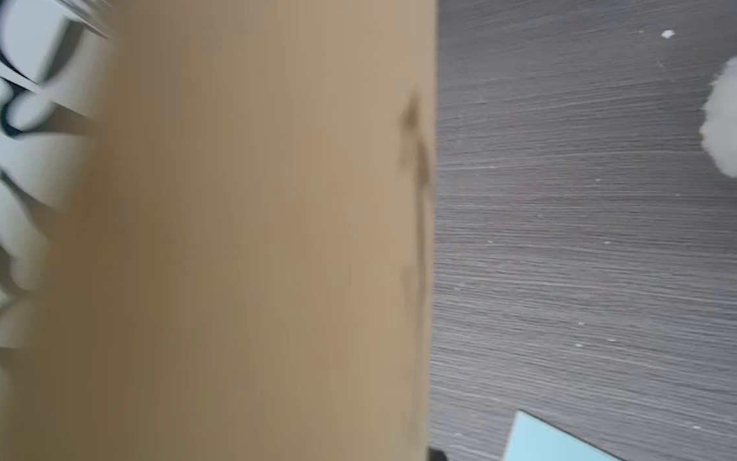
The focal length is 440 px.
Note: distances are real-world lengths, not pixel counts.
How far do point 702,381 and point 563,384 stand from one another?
0.083 metres

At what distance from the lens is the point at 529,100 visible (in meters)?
0.365

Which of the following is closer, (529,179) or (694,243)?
(694,243)

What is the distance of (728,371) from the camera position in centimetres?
23.5

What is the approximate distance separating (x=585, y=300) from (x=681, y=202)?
91mm

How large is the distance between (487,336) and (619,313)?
96 millimetres

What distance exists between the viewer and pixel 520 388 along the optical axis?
303mm

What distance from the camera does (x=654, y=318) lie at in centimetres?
26.4

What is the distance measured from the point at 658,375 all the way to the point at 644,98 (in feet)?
0.622

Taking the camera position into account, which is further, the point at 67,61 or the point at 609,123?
the point at 67,61

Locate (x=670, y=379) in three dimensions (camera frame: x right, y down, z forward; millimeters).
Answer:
(189, 87, 251)

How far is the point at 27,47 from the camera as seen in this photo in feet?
2.324

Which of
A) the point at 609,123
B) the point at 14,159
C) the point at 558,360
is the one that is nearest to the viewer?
the point at 558,360

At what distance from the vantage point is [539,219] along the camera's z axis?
0.329 m

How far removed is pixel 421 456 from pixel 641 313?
0.254m

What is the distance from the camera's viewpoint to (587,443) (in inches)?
10.54

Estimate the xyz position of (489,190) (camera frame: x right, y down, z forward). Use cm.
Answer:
(10.5, -3.1, 36.2)

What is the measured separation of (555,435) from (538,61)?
286 mm

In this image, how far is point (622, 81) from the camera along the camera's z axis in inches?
12.68

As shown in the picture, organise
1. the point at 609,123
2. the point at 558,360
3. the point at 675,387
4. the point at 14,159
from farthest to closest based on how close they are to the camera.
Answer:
the point at 14,159, the point at 609,123, the point at 558,360, the point at 675,387

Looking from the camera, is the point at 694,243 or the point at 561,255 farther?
the point at 561,255

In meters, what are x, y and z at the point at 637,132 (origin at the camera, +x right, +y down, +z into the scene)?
(0.203, -0.069, 0.303)

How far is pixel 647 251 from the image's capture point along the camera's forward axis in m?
0.277
